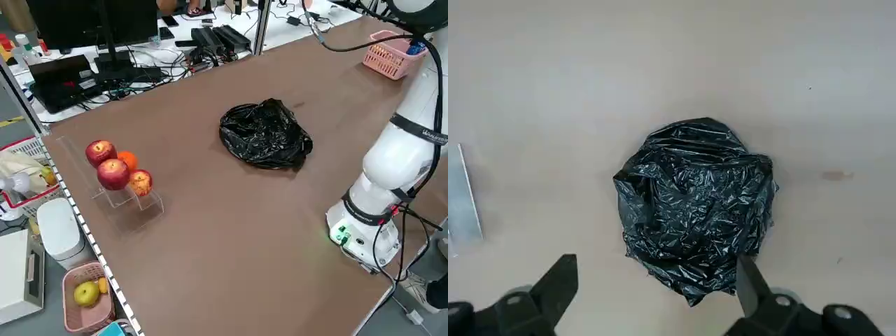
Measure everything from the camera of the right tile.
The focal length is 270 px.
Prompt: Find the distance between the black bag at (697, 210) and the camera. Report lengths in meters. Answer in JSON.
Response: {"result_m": 0.599}

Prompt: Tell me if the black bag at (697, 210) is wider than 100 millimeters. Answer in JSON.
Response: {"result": true}

